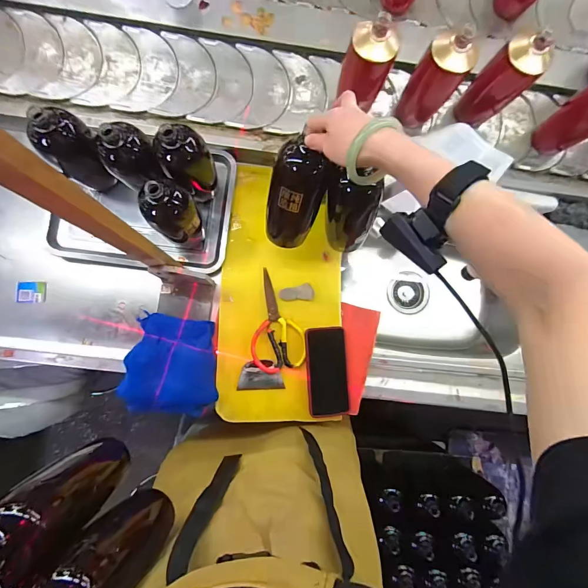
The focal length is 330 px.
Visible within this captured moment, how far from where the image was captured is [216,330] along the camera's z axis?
649 mm

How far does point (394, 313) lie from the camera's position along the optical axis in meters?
0.87

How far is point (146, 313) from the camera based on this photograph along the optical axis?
2.151 ft

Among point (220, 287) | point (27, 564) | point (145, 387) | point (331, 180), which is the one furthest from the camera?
point (220, 287)

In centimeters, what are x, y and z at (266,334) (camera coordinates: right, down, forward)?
(-5.4, 8.0, 64.5)

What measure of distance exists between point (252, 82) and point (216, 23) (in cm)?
14.1

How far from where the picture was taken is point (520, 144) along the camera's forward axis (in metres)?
0.70

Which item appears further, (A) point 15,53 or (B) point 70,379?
(B) point 70,379

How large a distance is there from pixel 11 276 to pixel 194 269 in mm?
361

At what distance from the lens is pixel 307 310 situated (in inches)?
25.91

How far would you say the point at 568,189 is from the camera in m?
0.72

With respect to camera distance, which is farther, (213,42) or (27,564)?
(213,42)

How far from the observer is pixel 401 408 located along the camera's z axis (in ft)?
4.83

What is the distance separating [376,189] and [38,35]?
0.77 metres

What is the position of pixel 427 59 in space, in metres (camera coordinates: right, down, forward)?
(0.224, -0.393, 0.556)

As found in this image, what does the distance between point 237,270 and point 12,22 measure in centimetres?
68.8

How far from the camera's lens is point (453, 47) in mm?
521

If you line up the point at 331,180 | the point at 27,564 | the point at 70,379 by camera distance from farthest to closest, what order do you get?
the point at 70,379, the point at 331,180, the point at 27,564

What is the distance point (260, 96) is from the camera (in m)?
0.69

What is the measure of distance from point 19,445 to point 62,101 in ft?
4.36

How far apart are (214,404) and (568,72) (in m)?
1.08

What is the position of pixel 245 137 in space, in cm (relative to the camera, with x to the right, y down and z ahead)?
(-10.1, -32.4, 68.7)
